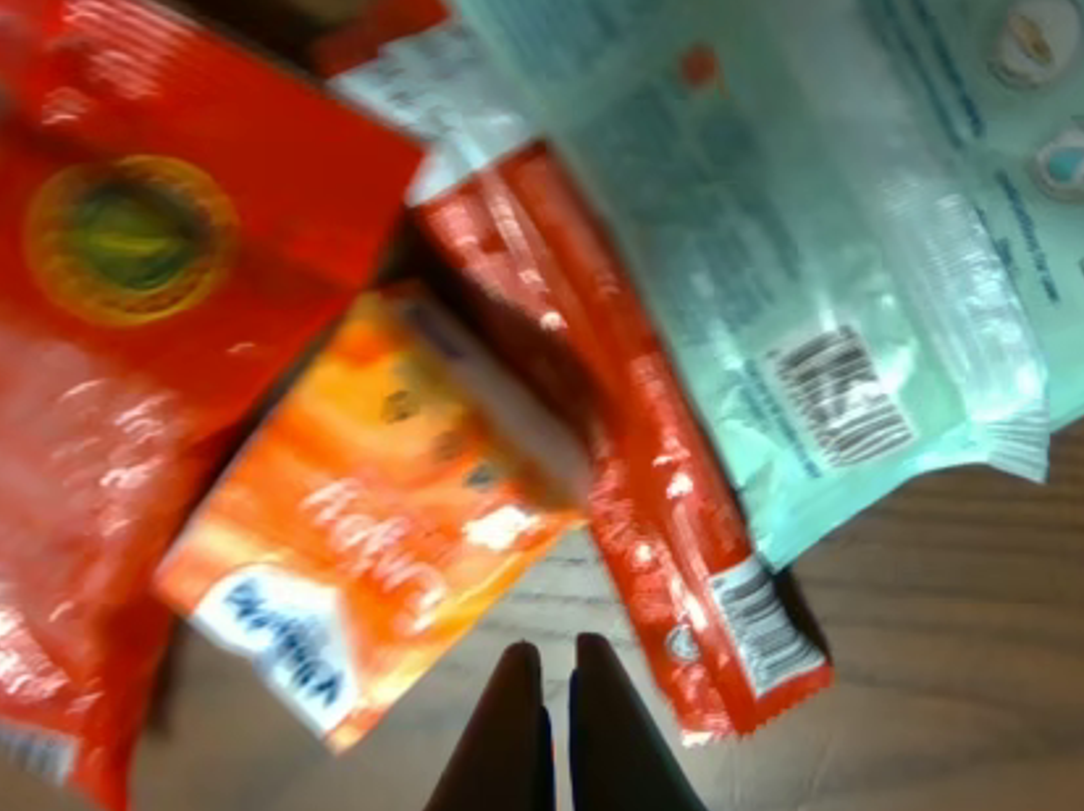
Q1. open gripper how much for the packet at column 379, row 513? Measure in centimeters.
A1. 4.8

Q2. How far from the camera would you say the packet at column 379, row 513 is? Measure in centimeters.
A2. 14.0

